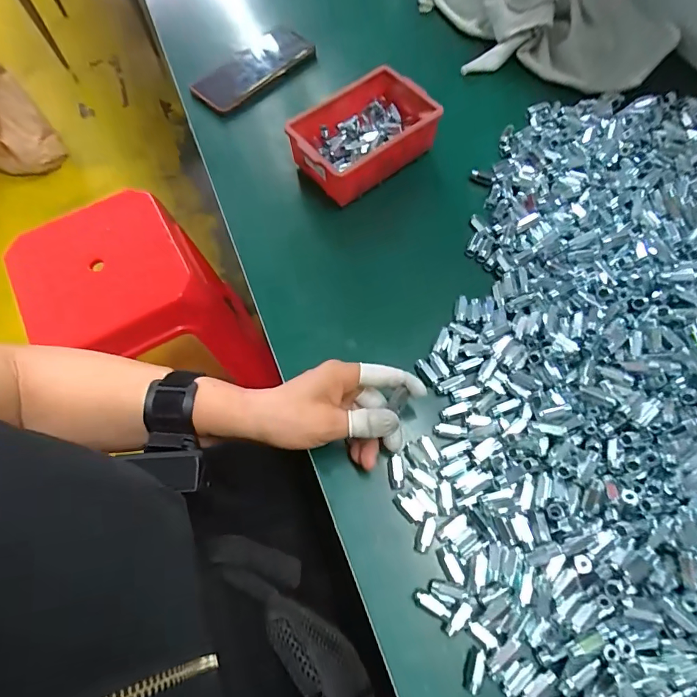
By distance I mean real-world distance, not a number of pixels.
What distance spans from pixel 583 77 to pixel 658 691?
0.658 meters

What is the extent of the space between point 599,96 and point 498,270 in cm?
29.2

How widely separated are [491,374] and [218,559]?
26.8cm

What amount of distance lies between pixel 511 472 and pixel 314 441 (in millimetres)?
159

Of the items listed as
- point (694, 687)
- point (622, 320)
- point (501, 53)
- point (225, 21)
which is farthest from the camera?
point (225, 21)

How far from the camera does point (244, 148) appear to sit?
0.593m

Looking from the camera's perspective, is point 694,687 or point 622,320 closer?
point 694,687

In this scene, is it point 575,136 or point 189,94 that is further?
point 189,94

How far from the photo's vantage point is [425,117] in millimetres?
463

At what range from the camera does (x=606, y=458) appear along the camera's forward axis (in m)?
0.336

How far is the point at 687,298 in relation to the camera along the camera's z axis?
14.24 inches

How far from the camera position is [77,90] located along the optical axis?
202.5 cm

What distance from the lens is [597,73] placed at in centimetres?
56.3

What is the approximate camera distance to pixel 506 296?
16.47 inches

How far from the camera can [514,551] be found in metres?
0.320

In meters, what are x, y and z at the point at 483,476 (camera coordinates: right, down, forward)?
(0.108, 0.102, 0.346)

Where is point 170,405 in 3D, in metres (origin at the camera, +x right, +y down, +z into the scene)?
(-0.130, 0.042, 0.316)

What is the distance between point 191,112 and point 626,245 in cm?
55.4

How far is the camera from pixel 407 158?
0.497 metres

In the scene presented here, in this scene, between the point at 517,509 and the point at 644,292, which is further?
the point at 644,292

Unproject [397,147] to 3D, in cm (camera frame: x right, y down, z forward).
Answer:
(5.2, -21.3, 45.8)

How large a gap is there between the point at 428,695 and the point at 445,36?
0.800 meters

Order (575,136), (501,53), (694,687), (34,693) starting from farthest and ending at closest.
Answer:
1. (501,53)
2. (575,136)
3. (694,687)
4. (34,693)
